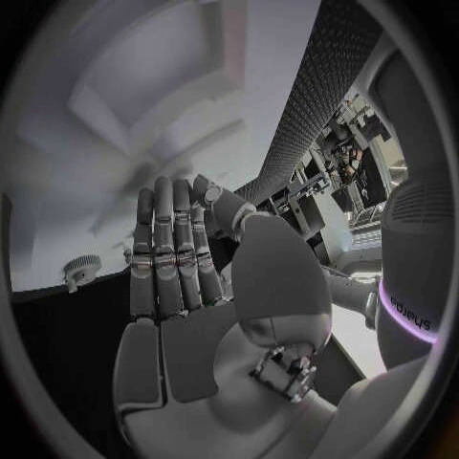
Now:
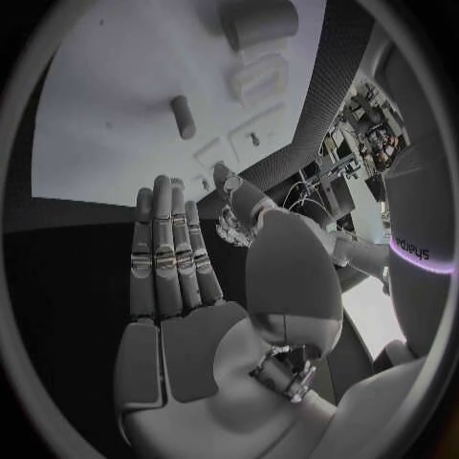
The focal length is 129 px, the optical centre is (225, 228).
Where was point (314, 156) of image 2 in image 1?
[285, 183]
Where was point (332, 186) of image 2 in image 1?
[301, 207]
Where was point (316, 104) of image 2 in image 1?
[298, 123]
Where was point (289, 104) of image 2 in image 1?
[255, 122]
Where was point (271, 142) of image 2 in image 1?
[227, 182]
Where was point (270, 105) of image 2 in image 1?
[214, 125]
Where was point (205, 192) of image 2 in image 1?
hidden
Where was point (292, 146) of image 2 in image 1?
[259, 180]
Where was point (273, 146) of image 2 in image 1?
[232, 185]
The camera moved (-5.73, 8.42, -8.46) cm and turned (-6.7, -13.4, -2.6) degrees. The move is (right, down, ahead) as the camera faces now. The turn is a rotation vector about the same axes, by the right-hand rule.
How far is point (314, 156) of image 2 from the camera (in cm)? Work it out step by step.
Same point in image 1: (285, 183)
Lens distortion: too large to triangulate
Depth ~ 48.6 cm
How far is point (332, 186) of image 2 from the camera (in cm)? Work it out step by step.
Same point in image 1: (301, 207)
Lens distortion: too large to triangulate
Depth ~ 103.5 cm
